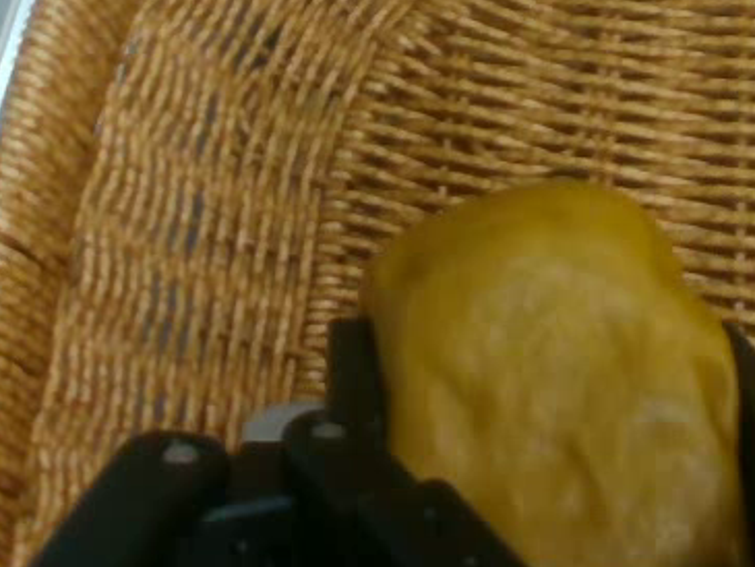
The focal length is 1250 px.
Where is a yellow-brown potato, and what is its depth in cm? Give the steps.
Pixel: (557, 365)
Edges: (389, 422), (731, 359)
Span in the image = √((731 − 389)² + (422 − 359)²) = 348 px
True span ≈ 4.3 cm
Depth = focal length × true span ÷ span in the image = 1250 × 4.3 ÷ 348 = 15.4 cm
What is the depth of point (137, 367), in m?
0.24
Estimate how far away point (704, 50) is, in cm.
27.0
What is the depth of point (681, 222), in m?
0.26
